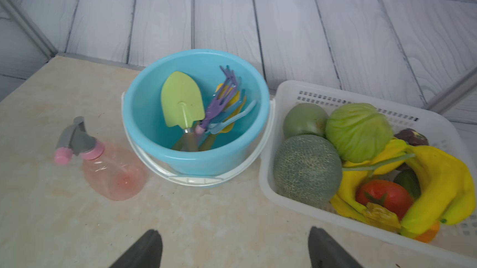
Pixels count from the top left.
Q: How far must I push the gripper forward so the fingertips line up with the light-blue bucket near (139,127)?
a) 0.235 m
b) 0.158 m
A: b) 0.158 m
Q: How far must I push the gripper forward so the fingertips line up with the yellow scoop near (234,98)?
a) 0.250 m
b) 0.406 m
c) 1.065 m
d) 0.657 m
A: a) 0.250 m
Q: How far must I push the gripper forward so the fingertips line up with the white basket near (289,87)?
a) 0.211 m
b) 0.343 m
A: b) 0.343 m
Q: How far across, left or right, is the yellow scoop near (234,98) from the jaws?
A: 0.005 m left
Q: Does the white basket near (289,87) lie left or right of the jaws?
a) right
b) left
A: a) right
Q: Sideways adjustment for the light-blue bucket near (139,127)?
a) 0.131 m left
b) 0.131 m right
A: a) 0.131 m left
